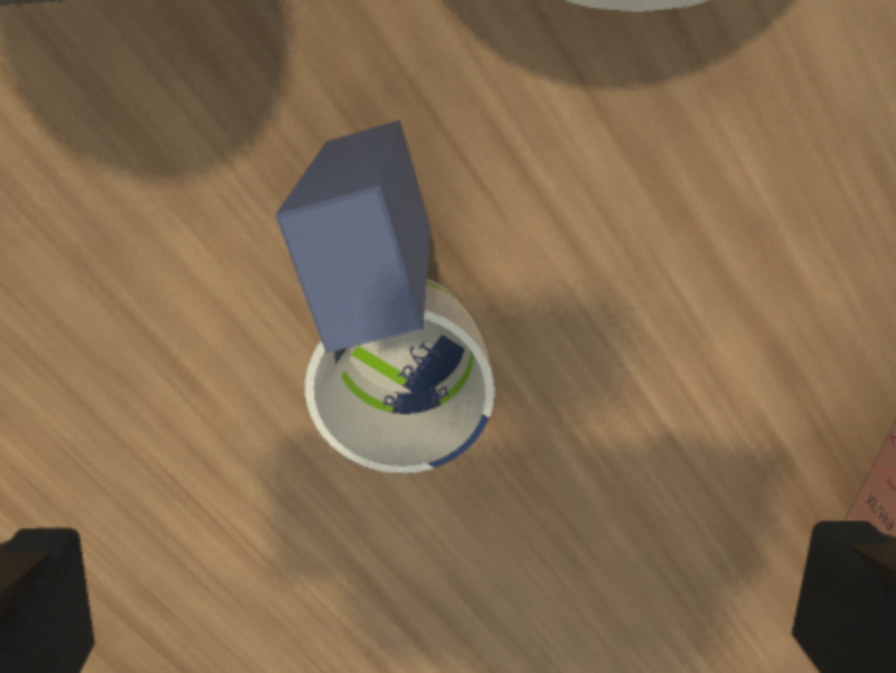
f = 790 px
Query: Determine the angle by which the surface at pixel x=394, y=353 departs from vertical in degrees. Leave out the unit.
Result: 90
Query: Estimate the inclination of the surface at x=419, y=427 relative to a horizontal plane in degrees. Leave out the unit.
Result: 82
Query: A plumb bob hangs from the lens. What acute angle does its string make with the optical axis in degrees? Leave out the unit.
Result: 25
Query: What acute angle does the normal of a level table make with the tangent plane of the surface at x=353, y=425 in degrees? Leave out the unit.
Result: 5
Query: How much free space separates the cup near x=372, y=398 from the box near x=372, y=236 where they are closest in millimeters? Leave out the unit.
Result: 6
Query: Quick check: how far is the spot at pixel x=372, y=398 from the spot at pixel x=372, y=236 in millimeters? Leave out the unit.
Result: 96
